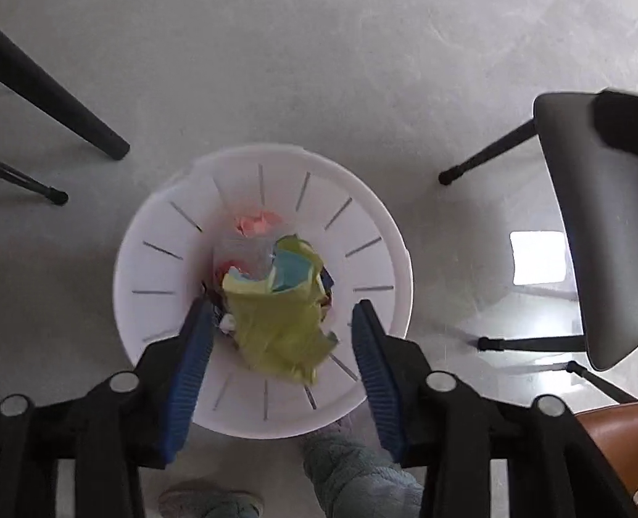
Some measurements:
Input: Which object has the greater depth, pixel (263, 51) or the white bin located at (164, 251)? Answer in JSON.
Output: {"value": "pixel (263, 51)"}
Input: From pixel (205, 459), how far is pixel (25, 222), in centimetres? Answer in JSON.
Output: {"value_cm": 75}
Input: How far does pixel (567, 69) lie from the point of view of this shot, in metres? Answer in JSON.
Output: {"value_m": 1.03}
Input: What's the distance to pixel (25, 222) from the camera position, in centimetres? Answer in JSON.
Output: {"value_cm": 77}
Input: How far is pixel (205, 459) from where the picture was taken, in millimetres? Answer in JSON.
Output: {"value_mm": 777}
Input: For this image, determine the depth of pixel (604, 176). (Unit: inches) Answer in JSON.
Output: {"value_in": 18}
